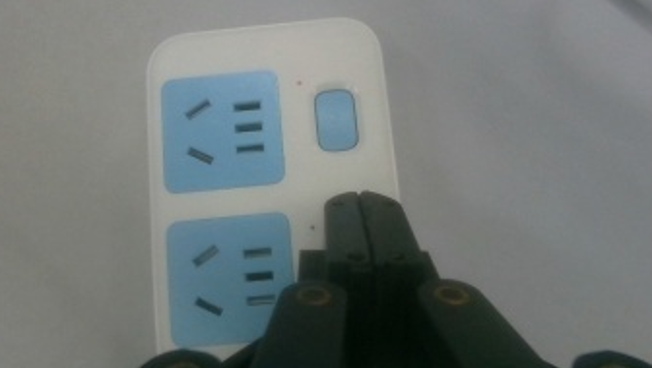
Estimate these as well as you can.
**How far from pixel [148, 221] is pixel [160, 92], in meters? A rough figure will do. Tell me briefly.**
Pixel [160, 92] and pixel [148, 221] sit about 0.05m from each other.

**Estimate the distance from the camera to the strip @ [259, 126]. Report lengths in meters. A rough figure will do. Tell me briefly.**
The strip @ [259, 126] has a depth from the camera of 0.12m.

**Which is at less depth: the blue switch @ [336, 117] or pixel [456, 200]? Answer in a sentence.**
From the camera's viewpoint, the closer of the blue switch @ [336, 117] and pixel [456, 200] is the blue switch @ [336, 117].

